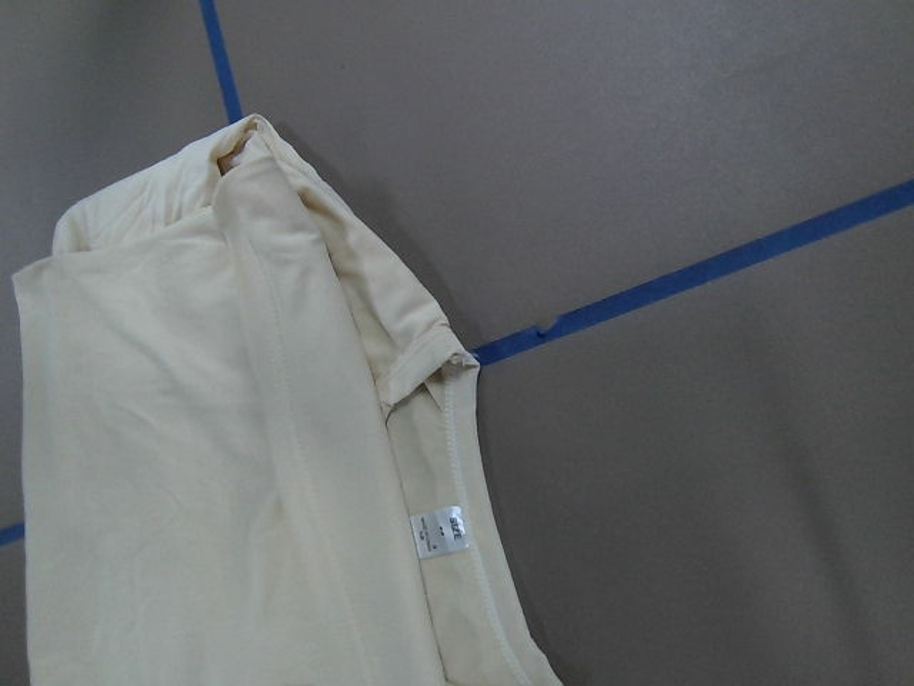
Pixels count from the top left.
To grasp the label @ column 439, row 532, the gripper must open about 1.0 inches.
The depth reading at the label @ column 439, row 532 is 12.2 inches.
